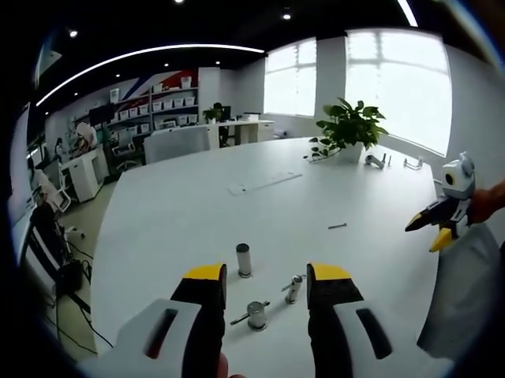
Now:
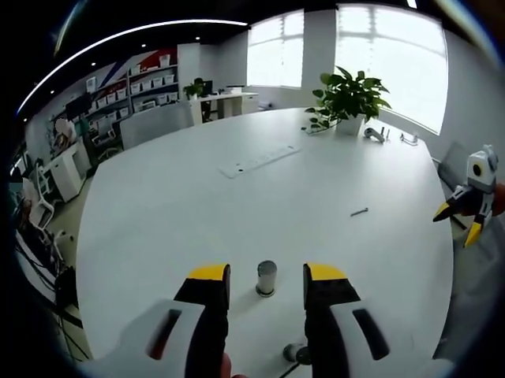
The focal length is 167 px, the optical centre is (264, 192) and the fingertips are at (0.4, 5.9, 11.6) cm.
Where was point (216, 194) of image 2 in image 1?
[222, 206]
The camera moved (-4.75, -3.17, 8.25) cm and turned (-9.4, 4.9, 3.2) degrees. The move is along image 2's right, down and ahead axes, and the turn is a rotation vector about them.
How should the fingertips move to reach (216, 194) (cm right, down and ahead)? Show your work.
Match in image 1: (222, 206)
Lens distortion: small
Corrected for the turn = (222, 206) rotated by (9.4, -4.9, -3.2) degrees = (207, 181)
Shift in y = 181 - 194 = -13 px
Pixels from centre = 181 - 192 = -11 px
Depth = (focal length * move down - pixels from centre * move ahead) / shift = (167 * (-3.17) - (-11) * 8.25) / (-13) = (-529.39 - (-90.75)) / (-13) = -438.64 / (-13) = 33.7 cm
Right of the camera ≈ -9.9 cm
Down from the camera ≈ 0.5 cm
From the fingertips = (right, down, depth) - fingertips = (-9.9, 0.5, 33.7) - (0.4, 5.9, 11.6) = (-10.3, -5.4, 22.1) cm
Would closing now pinch that exact spot? no
